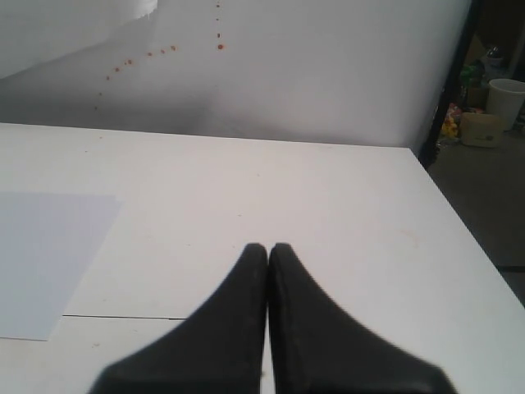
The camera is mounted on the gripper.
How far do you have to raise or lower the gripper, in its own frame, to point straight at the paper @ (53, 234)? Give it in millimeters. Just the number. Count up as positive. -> -142
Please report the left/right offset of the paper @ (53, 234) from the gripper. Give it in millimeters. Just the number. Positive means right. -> -232
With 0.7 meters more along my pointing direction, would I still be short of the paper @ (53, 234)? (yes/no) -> No.
